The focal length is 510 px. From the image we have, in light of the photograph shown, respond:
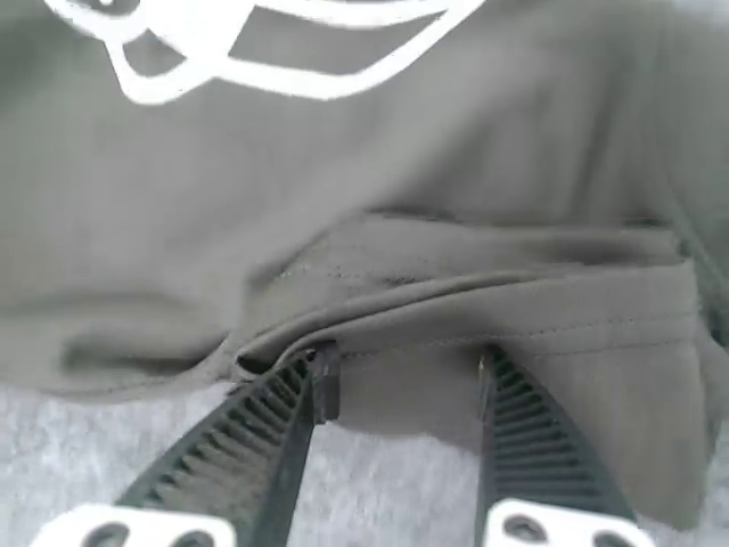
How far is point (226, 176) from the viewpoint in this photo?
134mm

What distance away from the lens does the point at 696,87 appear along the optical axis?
0.13 metres

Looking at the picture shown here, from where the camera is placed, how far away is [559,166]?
13.5 cm

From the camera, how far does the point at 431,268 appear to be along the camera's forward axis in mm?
134

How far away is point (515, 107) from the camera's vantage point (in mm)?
131

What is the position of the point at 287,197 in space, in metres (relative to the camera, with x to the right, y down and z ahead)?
(-0.023, -0.020, 0.135)

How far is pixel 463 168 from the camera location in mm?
134

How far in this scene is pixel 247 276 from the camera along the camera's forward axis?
0.14 metres

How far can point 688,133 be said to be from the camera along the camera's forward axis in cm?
13.0

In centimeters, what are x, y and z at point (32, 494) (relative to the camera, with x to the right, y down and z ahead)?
(-9.9, 6.3, 14.7)

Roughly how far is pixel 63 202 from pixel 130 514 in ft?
0.30

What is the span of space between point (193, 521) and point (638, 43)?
0.14 meters

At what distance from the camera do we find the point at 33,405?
5.74 inches

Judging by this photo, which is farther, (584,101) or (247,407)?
(584,101)

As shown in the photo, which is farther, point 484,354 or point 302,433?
point 484,354

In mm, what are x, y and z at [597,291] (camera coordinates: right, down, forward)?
(57, 4, 132)

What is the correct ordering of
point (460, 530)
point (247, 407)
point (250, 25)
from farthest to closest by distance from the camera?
point (460, 530)
point (250, 25)
point (247, 407)

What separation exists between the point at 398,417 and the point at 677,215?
92mm

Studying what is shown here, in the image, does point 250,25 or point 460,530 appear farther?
point 460,530

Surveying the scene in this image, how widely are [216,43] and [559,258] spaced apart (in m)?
0.10

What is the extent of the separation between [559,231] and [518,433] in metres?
0.06

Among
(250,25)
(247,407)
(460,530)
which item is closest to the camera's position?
(247,407)

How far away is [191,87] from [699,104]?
12.8cm
